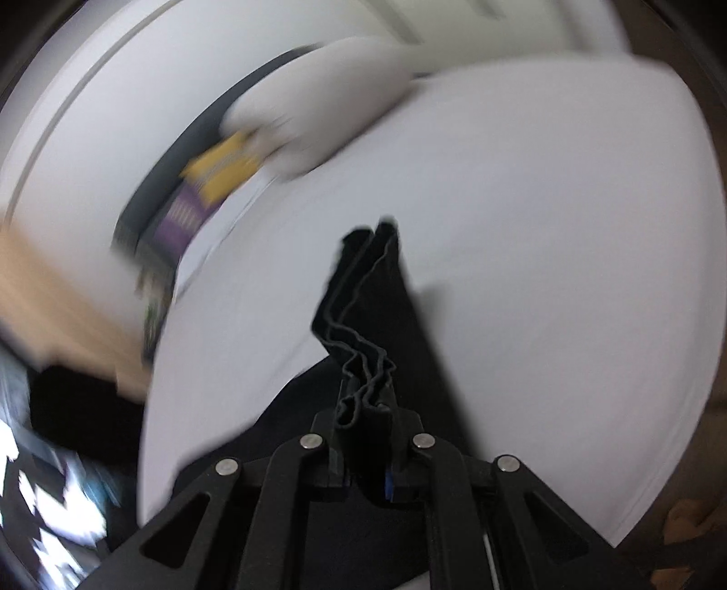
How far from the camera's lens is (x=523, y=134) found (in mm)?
306

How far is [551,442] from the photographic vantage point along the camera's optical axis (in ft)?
0.412

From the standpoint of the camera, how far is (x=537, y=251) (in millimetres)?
204

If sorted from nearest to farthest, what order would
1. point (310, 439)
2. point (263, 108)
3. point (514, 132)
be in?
point (310, 439)
point (514, 132)
point (263, 108)

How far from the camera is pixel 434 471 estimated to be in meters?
0.067

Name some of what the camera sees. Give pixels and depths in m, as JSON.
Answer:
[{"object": "bed", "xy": [522, 226], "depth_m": 0.228}]

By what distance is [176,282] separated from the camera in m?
1.292

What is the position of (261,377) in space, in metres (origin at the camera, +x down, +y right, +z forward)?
(0.090, -0.137, 0.356)

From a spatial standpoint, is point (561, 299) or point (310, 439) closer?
point (310, 439)

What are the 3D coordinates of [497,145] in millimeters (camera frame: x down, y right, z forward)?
(-243, 197, 326)

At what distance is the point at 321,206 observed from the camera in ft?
1.857

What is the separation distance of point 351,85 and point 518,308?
2.769ft

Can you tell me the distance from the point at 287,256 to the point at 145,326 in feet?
5.862

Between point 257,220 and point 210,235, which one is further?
point 210,235

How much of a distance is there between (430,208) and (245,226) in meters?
0.865

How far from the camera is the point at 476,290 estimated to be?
8.83 inches

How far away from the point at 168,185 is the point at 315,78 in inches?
49.87

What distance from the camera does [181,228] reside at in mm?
1265
